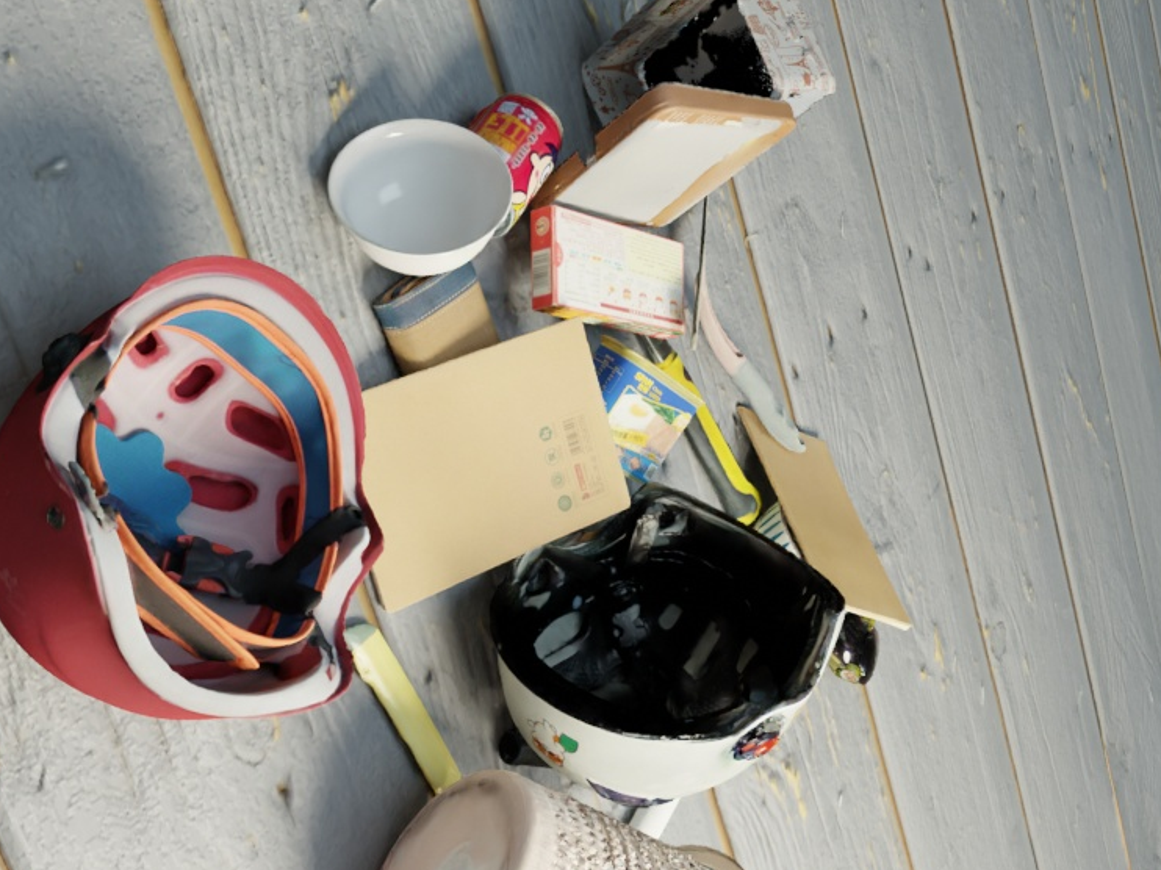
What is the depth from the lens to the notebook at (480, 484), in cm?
98.9
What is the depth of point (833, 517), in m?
1.308
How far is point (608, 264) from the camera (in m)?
1.089
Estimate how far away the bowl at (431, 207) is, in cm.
95.2
